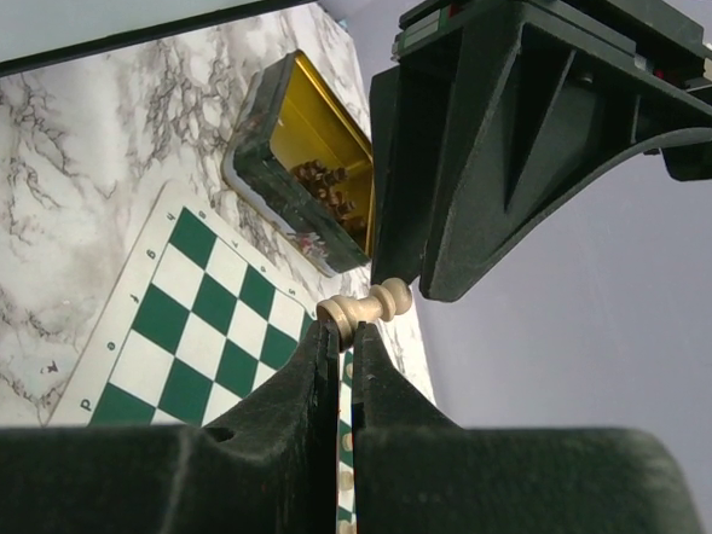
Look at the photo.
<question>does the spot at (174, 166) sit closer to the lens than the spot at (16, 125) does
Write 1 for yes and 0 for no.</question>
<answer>0</answer>
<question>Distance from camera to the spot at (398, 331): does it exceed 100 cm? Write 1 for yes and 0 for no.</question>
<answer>0</answer>
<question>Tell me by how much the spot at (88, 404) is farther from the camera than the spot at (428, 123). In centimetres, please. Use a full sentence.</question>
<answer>The depth of the spot at (88, 404) exceeds that of the spot at (428, 123) by 11.4 cm.</answer>
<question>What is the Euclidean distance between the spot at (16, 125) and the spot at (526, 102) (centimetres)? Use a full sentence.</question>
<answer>The 3D distance between the spot at (16, 125) and the spot at (526, 102) comes to 29.5 cm.</answer>
